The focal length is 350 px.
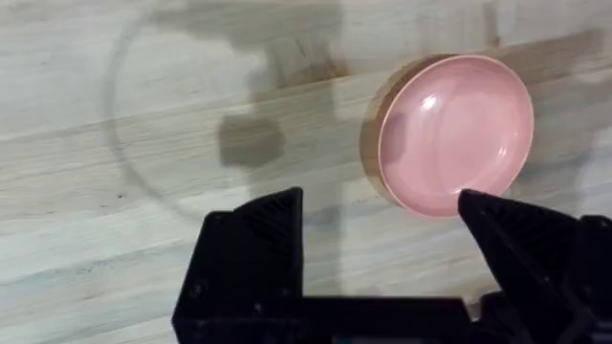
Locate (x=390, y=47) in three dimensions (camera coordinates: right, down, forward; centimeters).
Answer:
(8.8, -13.0, 35.2)

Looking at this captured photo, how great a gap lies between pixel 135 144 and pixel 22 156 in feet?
0.34

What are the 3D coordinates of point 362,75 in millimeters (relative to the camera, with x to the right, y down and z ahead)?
(61, -102, 355)

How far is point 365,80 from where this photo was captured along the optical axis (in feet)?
1.17

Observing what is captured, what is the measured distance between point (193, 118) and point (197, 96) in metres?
0.02

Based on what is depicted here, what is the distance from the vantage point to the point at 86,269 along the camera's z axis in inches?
14.51

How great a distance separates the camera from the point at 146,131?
0.34 metres

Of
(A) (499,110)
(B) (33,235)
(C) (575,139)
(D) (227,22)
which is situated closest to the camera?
(D) (227,22)

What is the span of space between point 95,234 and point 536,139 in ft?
1.65

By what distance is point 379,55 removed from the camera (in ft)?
1.16

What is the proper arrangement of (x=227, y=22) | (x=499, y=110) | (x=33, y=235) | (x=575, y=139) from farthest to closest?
1. (x=575, y=139)
2. (x=499, y=110)
3. (x=33, y=235)
4. (x=227, y=22)

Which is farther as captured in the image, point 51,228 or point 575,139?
point 575,139

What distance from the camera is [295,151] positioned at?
0.37m

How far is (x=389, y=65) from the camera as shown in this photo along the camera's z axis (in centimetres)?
35.7

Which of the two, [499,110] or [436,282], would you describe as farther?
[436,282]

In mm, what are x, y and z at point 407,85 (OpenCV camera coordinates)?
(106, -91, 354)

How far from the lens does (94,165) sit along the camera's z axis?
13.41 inches

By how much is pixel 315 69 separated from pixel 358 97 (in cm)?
5.4

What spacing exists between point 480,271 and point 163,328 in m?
0.40

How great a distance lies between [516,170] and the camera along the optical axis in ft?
1.31

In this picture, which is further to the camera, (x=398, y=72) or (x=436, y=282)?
(x=436, y=282)

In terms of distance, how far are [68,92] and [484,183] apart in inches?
17.70

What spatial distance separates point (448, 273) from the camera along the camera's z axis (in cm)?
44.9
